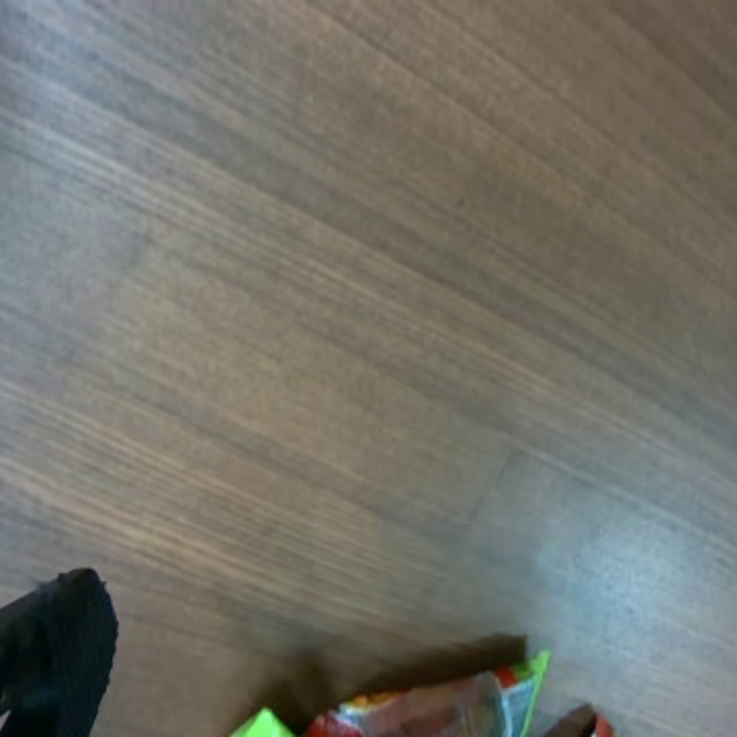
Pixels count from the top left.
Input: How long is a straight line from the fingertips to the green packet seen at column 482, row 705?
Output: around 20.4 centimetres
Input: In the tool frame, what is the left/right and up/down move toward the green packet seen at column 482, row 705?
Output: right by 1.5 centimetres, down by 17.0 centimetres
